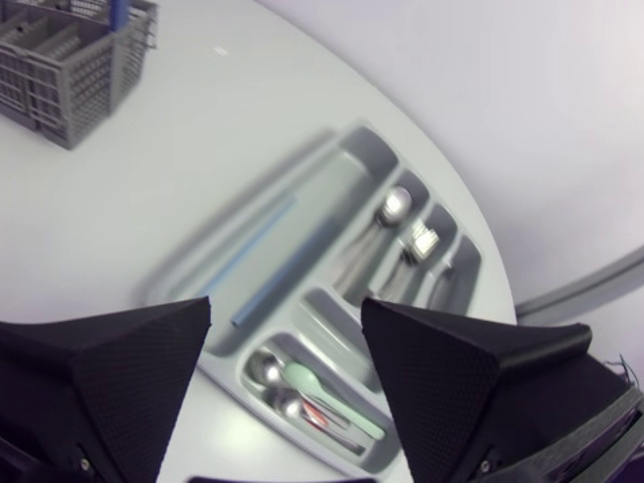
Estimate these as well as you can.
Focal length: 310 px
depth from camera for the point at <342, 244>
Answer: It's roughly 29.5 centimetres from the lens.
If you measured straight from the point at <431, 89> to the point at <311, 137> with a ruler, what would you get?
Answer: Estimated: 34.0 centimetres.
Tell me how far it is between the point at <342, 244> and the point at <175, 106>.
Answer: That's roughly 26.2 centimetres.
